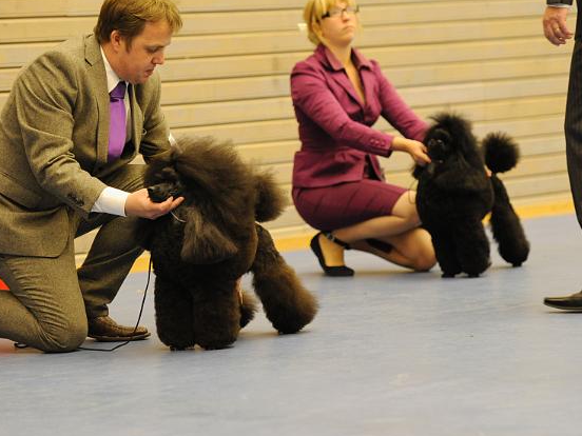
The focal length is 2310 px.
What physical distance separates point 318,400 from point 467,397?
12.2 inches

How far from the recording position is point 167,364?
567 centimetres

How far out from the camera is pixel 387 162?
38.3 feet

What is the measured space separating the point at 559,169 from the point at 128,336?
22.3 ft

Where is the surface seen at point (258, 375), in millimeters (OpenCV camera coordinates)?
(-74, 362, 5300)

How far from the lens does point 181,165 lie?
226 inches

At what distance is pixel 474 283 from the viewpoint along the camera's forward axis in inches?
314

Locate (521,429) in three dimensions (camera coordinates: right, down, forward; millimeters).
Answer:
(417, 382, 4171)

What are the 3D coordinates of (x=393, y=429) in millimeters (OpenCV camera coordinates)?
(189, 389, 4251)

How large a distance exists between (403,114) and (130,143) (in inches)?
111

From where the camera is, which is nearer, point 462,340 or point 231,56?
point 462,340

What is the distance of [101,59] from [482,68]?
6.57 meters

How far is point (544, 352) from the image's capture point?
5.49m

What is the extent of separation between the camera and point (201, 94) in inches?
421

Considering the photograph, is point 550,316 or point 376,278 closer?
point 550,316

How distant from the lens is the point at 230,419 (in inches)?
178

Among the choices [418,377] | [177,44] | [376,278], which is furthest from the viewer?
[177,44]

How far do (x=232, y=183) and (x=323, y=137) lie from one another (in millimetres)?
3182

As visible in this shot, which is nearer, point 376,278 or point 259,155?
point 376,278

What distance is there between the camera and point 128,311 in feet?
24.7

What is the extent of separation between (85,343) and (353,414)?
2.10 m

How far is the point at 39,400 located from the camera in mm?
5010

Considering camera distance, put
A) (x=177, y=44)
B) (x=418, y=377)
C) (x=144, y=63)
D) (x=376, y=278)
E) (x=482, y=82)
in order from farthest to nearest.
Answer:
(x=482, y=82), (x=177, y=44), (x=376, y=278), (x=144, y=63), (x=418, y=377)
